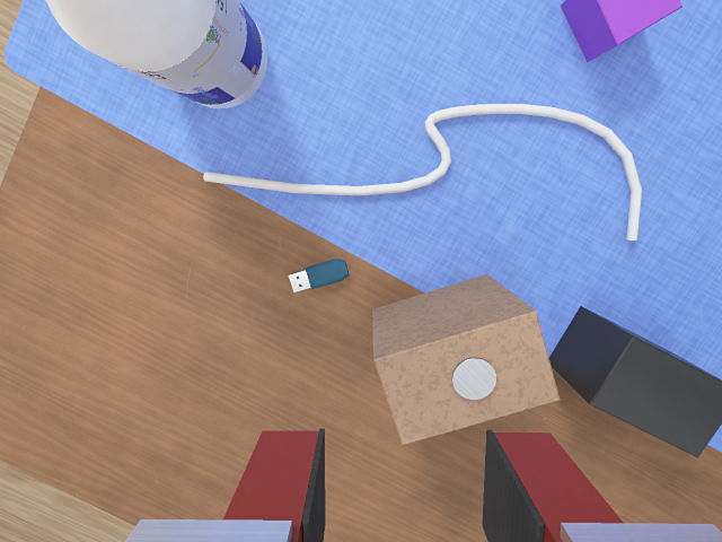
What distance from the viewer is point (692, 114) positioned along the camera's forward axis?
0.284 meters

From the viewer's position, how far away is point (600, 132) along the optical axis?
0.925ft

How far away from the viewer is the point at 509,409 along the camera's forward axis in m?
0.222

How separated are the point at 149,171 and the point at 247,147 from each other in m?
0.065

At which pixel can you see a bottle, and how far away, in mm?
[174, 43], 177 mm

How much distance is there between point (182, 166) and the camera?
0.296m

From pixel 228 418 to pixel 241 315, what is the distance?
75 mm

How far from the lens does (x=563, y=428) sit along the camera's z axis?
32.2 centimetres

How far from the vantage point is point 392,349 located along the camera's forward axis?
0.738 ft

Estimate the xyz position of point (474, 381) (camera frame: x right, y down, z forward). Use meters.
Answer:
(0.053, 0.051, 0.218)

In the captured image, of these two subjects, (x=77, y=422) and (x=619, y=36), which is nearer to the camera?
(x=619, y=36)

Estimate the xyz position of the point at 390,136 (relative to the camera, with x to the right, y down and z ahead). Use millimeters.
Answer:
(18, -83, 290)

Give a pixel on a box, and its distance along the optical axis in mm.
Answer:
(449,338), 217 mm

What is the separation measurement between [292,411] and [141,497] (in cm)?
13.0

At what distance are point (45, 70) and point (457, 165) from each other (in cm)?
25.9

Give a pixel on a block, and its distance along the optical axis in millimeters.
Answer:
[640,382], 248 millimeters

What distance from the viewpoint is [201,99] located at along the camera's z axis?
0.848ft

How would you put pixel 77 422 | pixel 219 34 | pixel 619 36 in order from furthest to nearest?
pixel 77 422 > pixel 619 36 > pixel 219 34

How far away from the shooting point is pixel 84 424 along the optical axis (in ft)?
1.078

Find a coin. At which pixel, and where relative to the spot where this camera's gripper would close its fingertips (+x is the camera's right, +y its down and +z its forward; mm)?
(474,378), offset (43, 5, 114)

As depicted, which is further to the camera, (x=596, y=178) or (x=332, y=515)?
(x=332, y=515)

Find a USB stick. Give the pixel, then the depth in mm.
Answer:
(319, 274), 298 mm
